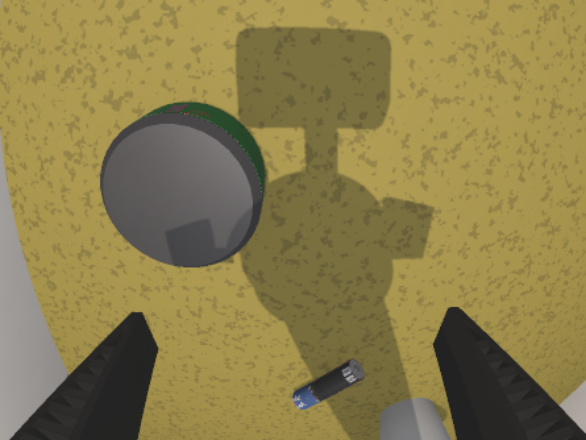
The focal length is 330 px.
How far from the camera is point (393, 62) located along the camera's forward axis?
15.2 centimetres

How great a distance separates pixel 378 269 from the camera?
21.8 centimetres

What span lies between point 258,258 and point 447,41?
17.1cm

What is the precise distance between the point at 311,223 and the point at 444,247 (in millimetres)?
93

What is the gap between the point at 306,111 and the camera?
0.166m

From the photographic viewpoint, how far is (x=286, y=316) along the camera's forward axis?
0.240m

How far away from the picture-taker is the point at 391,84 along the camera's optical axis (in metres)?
0.158

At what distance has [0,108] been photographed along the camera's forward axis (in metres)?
0.152

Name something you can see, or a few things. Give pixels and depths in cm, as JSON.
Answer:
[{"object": "cup", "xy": [415, 435], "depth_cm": 26.9}, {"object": "battery", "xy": [328, 385], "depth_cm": 26.1}, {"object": "can", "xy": [185, 185], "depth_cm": 14.8}]

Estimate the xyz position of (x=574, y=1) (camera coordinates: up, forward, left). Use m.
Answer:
(0.135, 0.121, -0.173)

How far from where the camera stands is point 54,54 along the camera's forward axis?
5.54 inches

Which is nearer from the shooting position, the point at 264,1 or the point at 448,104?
the point at 264,1

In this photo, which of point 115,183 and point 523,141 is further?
point 523,141

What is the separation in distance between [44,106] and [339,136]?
0.178 meters

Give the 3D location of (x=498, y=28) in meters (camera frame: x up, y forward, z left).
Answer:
(0.105, 0.138, -0.113)

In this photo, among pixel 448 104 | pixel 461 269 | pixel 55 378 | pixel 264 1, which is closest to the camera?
pixel 264 1

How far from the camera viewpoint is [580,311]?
0.258 metres

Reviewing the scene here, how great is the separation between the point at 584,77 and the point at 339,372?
0.292 metres
